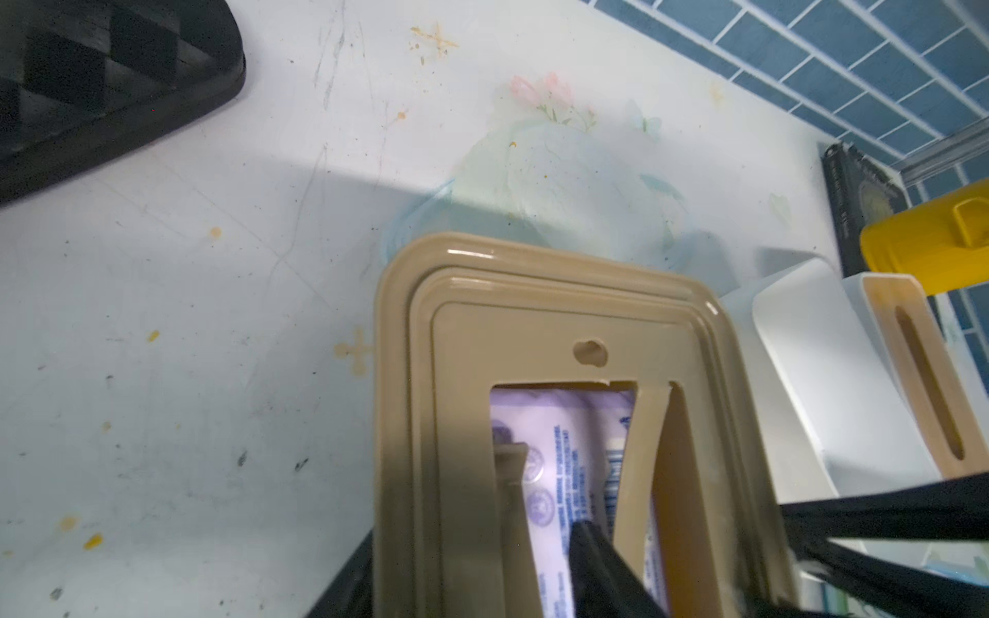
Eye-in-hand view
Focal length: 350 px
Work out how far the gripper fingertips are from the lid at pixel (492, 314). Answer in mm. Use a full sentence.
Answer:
From the end effector fingertips to the lid at pixel (492, 314) it is 55 mm.
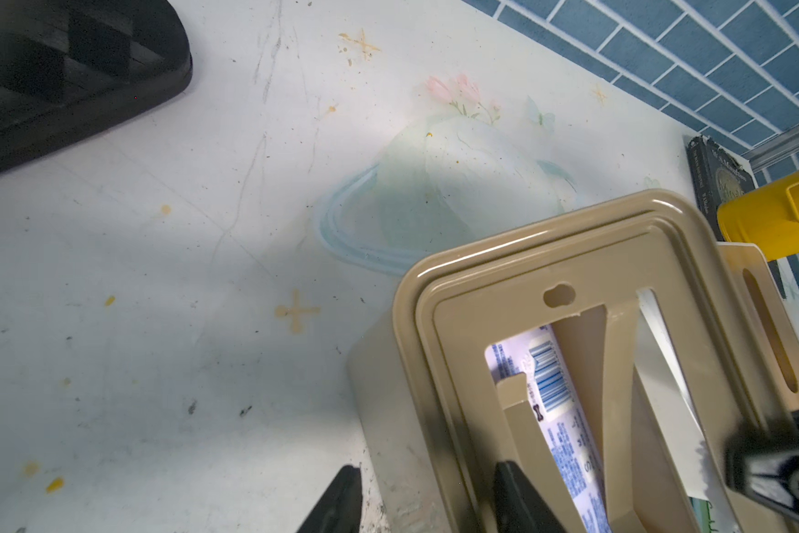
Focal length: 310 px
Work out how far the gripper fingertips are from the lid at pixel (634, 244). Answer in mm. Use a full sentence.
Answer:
From the end effector fingertips to the lid at pixel (634, 244) it is 107 mm.
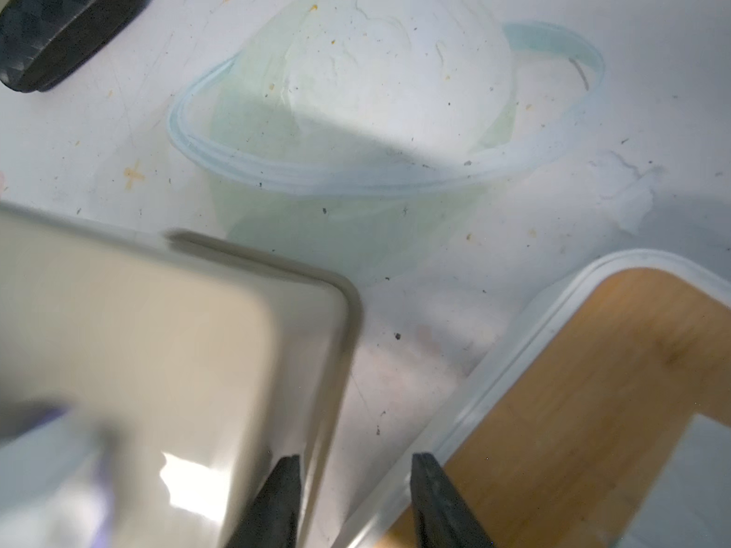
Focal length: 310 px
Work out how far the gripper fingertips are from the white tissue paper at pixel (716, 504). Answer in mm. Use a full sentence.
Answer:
From the end effector fingertips to the white tissue paper at pixel (716, 504) it is 94 mm.
